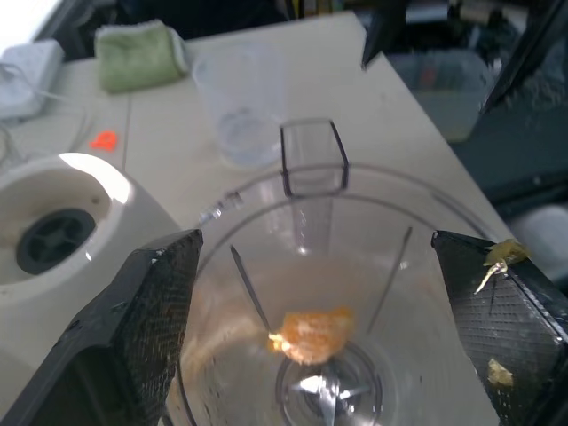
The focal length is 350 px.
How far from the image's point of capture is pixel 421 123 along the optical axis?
1.426 feet

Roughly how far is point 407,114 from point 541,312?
1.407ft

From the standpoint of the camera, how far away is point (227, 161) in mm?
412

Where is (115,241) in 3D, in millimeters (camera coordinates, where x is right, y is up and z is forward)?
(-86, -15, 181)

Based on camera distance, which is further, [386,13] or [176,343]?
[386,13]

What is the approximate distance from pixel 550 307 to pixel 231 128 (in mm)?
424

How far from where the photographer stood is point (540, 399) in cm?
6.0

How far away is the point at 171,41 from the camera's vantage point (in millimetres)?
555

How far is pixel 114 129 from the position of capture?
0.475 meters

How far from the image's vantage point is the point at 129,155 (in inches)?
17.29

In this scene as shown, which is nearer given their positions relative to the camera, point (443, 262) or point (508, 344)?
point (508, 344)

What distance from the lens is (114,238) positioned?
0.180 metres

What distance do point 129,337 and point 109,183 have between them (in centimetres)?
16.4

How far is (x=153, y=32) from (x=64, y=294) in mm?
523

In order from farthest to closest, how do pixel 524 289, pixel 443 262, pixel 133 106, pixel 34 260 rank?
1. pixel 133 106
2. pixel 34 260
3. pixel 443 262
4. pixel 524 289

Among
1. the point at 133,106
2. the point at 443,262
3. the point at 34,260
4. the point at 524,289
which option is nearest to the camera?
the point at 524,289

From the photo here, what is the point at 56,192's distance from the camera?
21.2 cm

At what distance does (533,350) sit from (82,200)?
228mm

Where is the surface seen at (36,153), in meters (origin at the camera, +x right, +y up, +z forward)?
(-0.320, 0.078, 0.453)

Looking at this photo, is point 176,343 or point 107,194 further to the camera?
point 107,194

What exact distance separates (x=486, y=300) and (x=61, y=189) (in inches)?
9.00

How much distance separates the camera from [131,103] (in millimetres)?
508

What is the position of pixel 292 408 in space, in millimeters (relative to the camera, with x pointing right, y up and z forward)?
(7, -130, 230)
